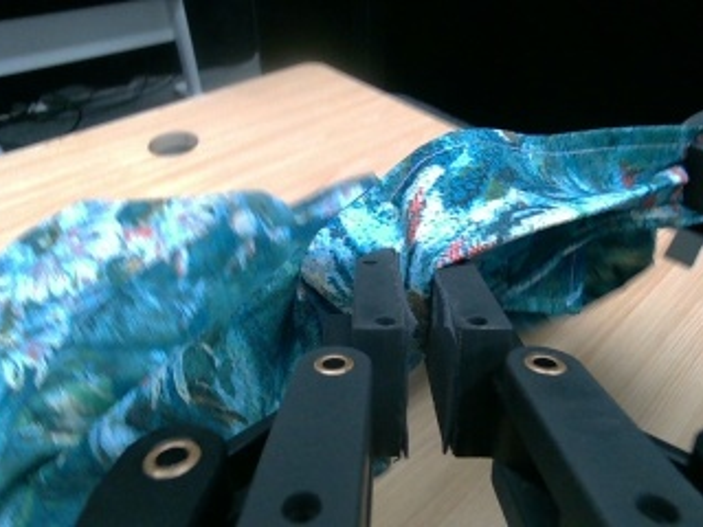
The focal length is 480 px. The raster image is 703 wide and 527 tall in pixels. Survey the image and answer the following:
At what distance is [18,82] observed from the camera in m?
1.785

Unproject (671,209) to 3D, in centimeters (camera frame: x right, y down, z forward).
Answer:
(10.8, -1.8, 15.8)

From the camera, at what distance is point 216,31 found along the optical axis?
6.783ft

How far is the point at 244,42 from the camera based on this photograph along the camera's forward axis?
216.7cm

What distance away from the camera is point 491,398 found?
0.074m

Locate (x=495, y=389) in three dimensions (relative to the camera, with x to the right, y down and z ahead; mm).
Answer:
(22, 19, 72)

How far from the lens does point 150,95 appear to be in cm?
197.9

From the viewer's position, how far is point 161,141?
0.493 metres

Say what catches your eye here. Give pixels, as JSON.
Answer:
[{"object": "cloth", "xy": [115, 306]}]

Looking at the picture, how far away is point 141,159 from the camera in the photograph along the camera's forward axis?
469 millimetres

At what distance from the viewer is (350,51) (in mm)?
1430

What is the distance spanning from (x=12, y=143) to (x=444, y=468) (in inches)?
77.10

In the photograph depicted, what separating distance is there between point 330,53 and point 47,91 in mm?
1211

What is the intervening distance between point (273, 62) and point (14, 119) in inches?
45.30

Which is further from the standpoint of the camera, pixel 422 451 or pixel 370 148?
pixel 370 148

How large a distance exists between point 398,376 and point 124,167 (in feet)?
1.490

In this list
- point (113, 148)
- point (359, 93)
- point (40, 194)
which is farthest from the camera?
point (359, 93)

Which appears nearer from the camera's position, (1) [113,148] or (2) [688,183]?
(2) [688,183]
